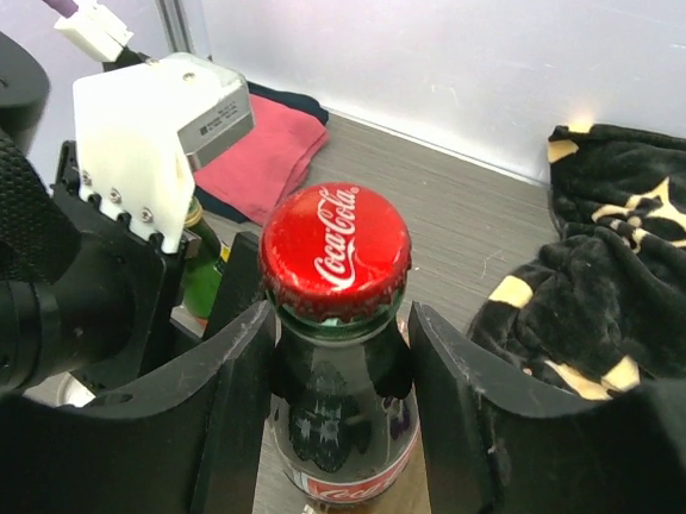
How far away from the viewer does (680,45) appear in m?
0.489

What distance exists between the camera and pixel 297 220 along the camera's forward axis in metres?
0.103

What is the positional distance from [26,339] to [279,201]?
1.514ft

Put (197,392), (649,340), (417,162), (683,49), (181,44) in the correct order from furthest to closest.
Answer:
1. (181,44)
2. (417,162)
3. (683,49)
4. (649,340)
5. (197,392)

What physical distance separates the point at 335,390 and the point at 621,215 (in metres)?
0.524

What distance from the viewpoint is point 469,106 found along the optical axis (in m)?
0.645

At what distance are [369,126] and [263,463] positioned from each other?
49.5 centimetres

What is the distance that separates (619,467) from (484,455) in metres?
0.030

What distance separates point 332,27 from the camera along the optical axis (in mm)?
650

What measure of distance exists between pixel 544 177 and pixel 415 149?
0.621 ft

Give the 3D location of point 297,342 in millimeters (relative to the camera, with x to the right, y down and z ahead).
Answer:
(-12, 22, 120)

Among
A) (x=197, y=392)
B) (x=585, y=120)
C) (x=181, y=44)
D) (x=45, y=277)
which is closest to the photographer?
(x=197, y=392)

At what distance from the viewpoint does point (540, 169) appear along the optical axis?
661 millimetres

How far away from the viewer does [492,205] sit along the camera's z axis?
63.6 cm

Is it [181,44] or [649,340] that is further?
[181,44]

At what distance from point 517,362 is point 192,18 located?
70.0cm

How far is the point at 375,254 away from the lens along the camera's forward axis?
0.099 m

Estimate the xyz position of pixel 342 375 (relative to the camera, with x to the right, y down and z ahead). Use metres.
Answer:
(0.000, 0.031, 0.121)

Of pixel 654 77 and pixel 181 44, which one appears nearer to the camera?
pixel 654 77

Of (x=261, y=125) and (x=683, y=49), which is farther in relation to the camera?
(x=261, y=125)

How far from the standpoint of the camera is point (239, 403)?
0.103m

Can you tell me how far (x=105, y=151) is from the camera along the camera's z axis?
0.176m

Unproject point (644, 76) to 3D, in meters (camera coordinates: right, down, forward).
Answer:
(0.345, -0.206, 0.524)
